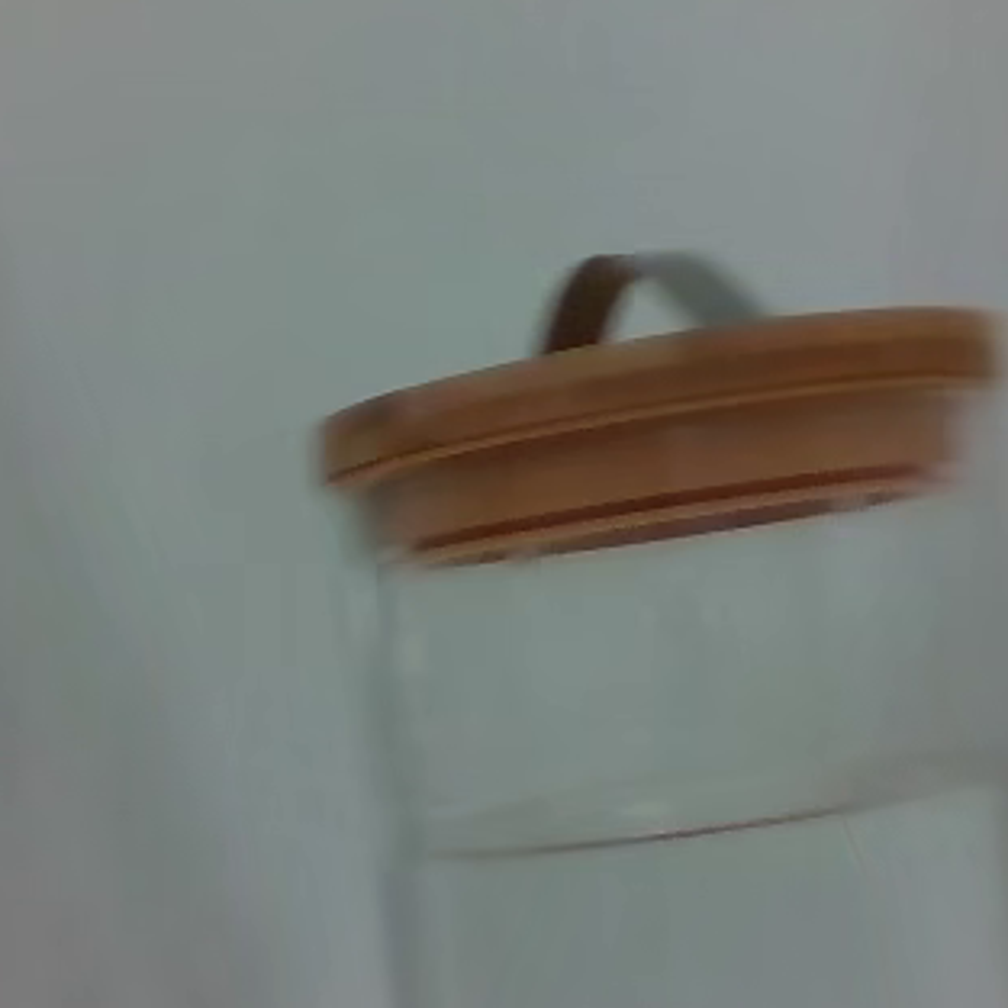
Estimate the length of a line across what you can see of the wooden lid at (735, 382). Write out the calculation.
Real size ≈ 14.2 cm
Endpoints: (322, 440), (995, 346)
Size in the image = √((995 - 322)² + (440 - 346)²) = 680 px
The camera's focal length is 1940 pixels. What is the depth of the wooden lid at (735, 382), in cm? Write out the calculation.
Depth = focal length · real size / size in the image = 1940 · 14.2 / 680 = 40.5 cm
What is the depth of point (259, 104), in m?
0.87
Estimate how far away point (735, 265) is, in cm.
63.9
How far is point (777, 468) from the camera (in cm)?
38.2
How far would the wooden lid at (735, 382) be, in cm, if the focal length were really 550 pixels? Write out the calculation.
Depth = focal length · real size / size in the image = 550 · 14.2 / 680 = 11.5 cm
